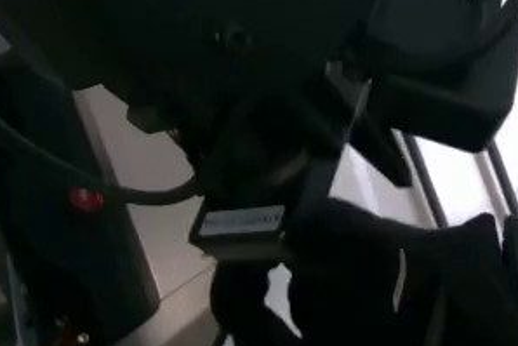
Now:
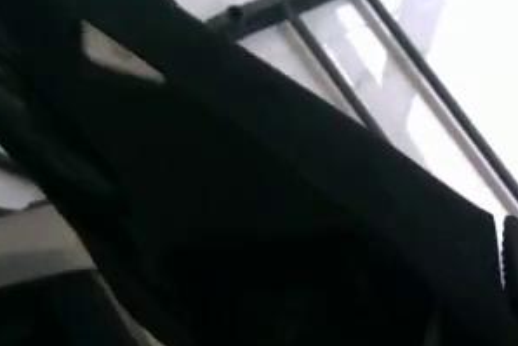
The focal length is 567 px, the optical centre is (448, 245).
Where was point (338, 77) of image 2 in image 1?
out of view
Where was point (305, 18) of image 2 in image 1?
out of view
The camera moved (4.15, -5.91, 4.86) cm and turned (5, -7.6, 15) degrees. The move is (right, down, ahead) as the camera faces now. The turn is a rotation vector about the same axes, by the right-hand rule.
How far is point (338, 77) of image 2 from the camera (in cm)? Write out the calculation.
Same point in image 1: out of view, so can't triangulate
Estimated depth ≈ 104.6 cm
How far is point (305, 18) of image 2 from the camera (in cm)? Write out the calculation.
Same point in image 1: out of view, so can't triangulate
Estimated depth ≈ 108.9 cm
